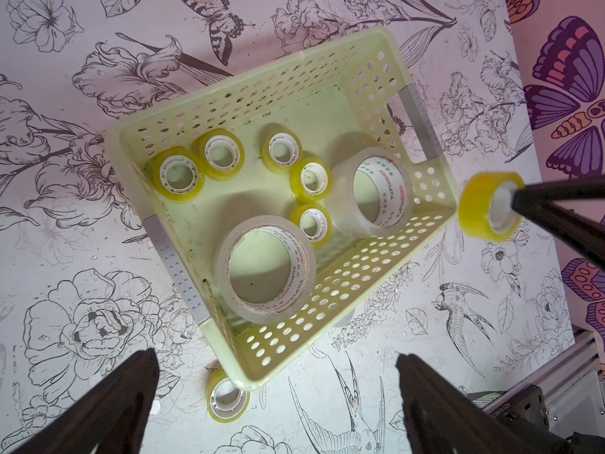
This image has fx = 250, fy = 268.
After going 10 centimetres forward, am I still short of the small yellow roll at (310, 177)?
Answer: yep
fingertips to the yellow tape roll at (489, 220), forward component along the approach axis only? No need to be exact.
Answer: 4 inches in the pointing direction.
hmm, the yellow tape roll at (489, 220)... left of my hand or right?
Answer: I'd say right.
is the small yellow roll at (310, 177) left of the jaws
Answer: nope
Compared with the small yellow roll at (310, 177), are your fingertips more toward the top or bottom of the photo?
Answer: The fingertips are closer to the bottom edge than the small yellow roll at (310, 177).
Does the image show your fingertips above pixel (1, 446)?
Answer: Yep.
